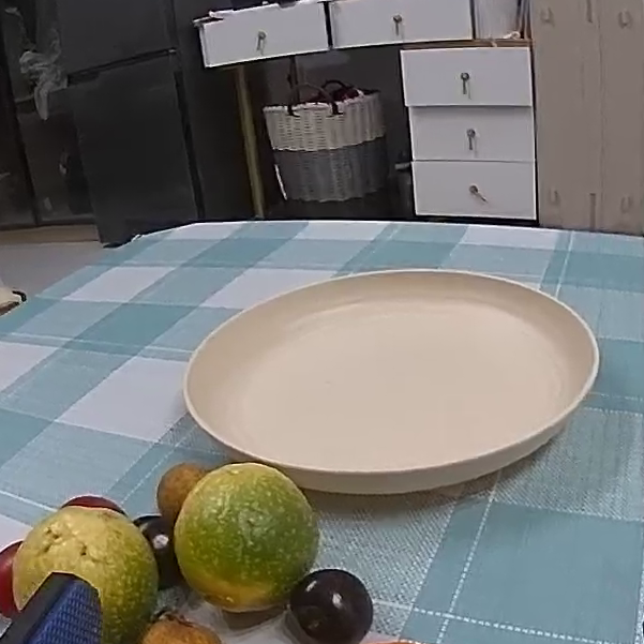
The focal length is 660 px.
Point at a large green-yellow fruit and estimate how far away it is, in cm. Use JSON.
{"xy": [244, 524], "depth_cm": 20.9}
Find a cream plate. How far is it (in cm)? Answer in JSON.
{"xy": [382, 379], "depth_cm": 36.3}
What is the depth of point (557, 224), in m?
2.16
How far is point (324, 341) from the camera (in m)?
0.41
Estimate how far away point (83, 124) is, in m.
2.60
